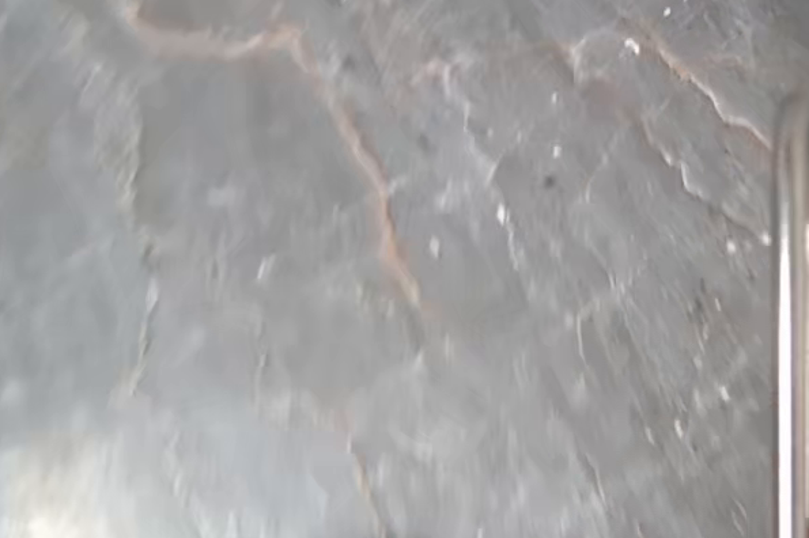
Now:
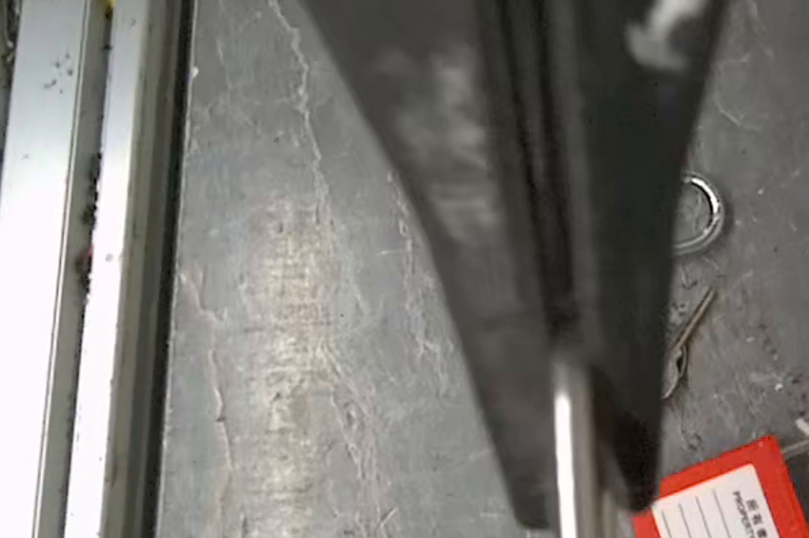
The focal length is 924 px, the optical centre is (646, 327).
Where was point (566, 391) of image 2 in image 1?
moved
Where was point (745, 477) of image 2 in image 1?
out of view
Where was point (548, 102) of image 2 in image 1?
moved
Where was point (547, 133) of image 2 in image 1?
moved
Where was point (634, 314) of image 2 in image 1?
moved
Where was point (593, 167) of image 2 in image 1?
moved
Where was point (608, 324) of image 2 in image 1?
moved
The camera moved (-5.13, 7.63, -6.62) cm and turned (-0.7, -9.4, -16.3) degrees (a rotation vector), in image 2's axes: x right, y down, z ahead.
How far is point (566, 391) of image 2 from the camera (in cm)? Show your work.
In image 1: it moved, so can't triangulate
Depth ≈ 8.2 cm
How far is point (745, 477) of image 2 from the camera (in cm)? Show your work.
In image 1: out of view, so can't triangulate
Depth ≈ 25.2 cm
